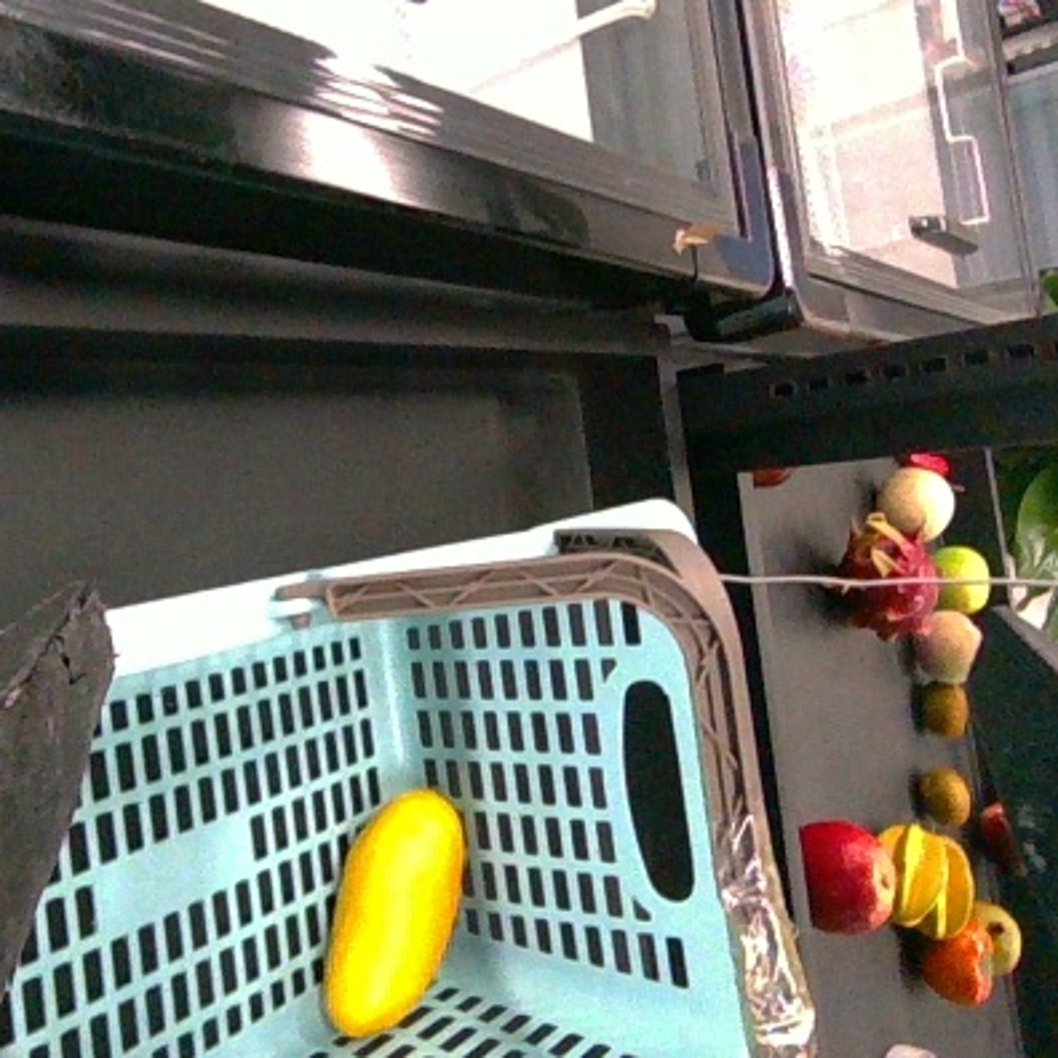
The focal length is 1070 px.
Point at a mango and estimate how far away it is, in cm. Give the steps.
Location: (394, 912)
Endpoints: (338, 900), (452, 929)
Span in the image = √((452 − 338)² + (929 − 900)²) = 118 px
Real span ≈ 6.2 cm
Depth = focal length × real span / span in the image = 1070 × 6.2 / 118 = 56.2 cm
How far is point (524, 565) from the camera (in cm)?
31.3
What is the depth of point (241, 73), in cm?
39.3
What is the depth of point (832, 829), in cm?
98.3
